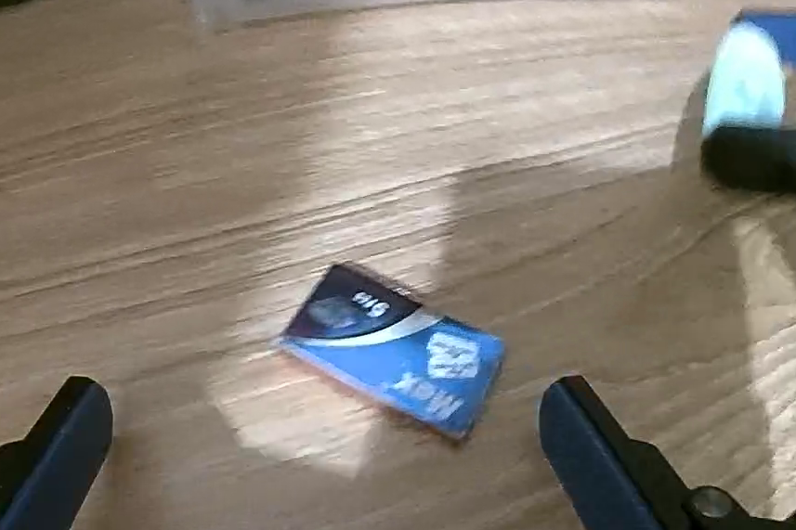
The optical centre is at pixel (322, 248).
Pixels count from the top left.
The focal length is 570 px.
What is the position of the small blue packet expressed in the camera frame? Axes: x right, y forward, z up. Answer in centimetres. (1.5, 12.6, -2.8)
